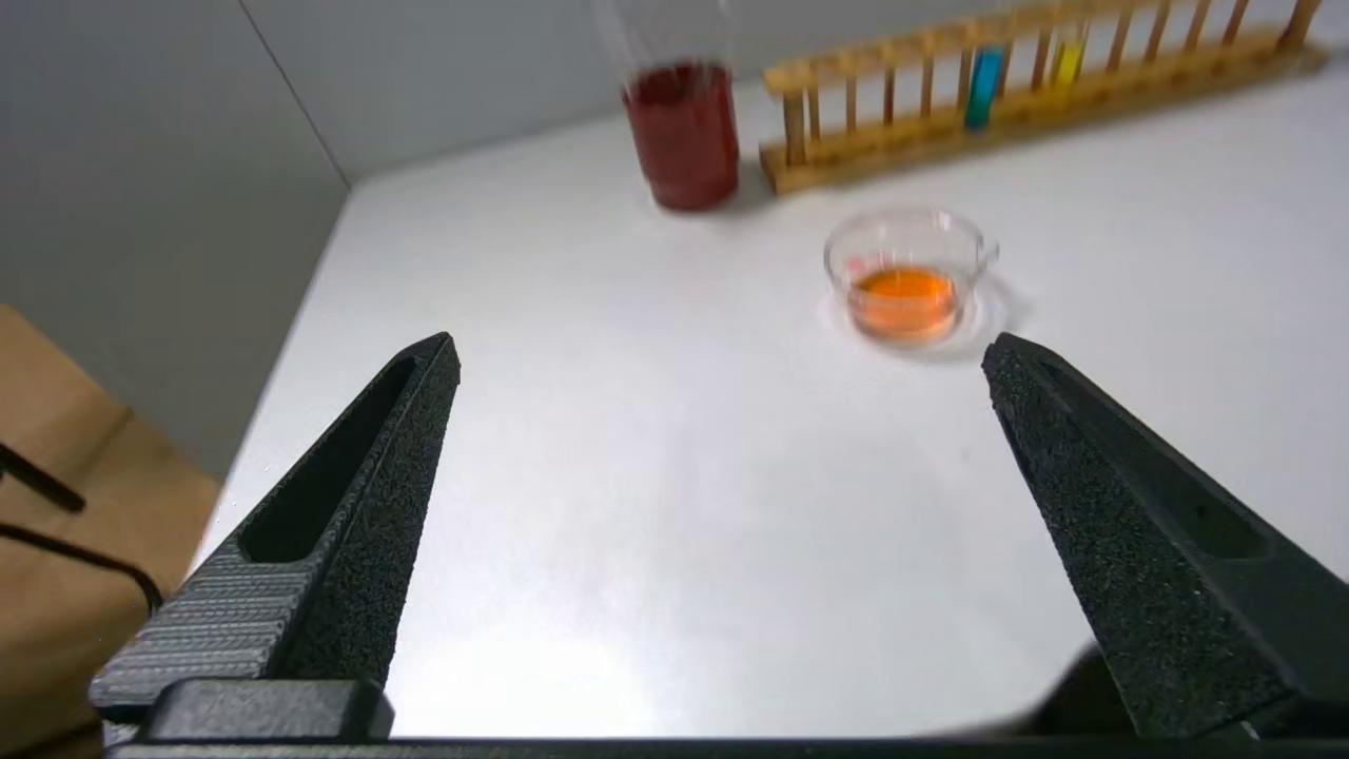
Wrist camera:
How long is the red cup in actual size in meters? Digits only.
0.110

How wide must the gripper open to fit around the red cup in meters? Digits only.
0.072

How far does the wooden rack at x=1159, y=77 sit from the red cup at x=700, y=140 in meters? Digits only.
0.345

